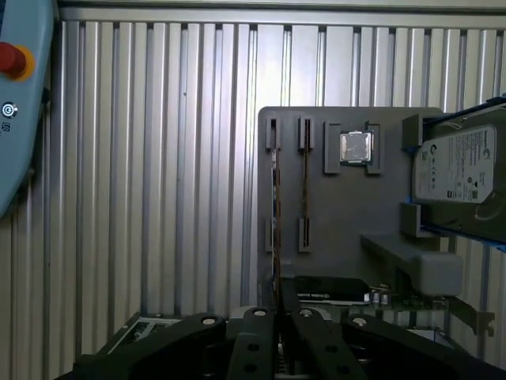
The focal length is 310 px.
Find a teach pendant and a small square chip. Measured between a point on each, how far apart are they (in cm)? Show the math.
Teach pendant: at (16, 104), depth ≈ 32.2 cm
Small square chip: at (356, 147), depth ≈ 33.8 cm
Difference across the image ≈ 36.1 cm
Depth difference = 33.8 - 32.2 = 1.6 cm
Distance = sqrt(difference across the image^2 + depth difference^2) = sqrt(36.1^2 + 1.6^2) = 36.1 cm
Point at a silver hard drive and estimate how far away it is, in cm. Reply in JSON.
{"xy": [460, 168], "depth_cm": 26.3}
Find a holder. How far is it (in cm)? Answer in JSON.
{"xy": [348, 222], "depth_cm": 35.0}
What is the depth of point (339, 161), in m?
0.34
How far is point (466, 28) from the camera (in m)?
0.34
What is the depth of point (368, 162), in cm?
33.8
